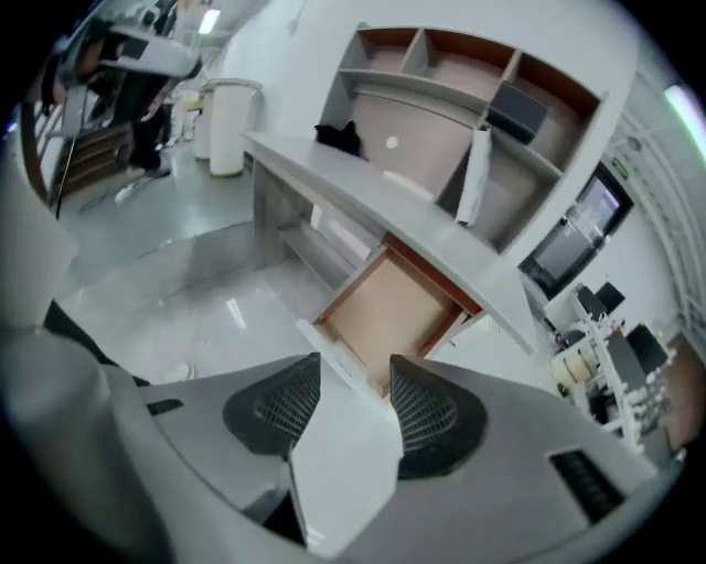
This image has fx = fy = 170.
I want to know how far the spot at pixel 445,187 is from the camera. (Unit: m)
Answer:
0.424 m
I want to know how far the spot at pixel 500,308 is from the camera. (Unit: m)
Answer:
0.188 m
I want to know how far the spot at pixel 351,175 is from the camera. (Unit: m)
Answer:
0.350 m
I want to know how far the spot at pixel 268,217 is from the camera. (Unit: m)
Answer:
0.757 m
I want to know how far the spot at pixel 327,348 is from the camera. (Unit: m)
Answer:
0.265 m
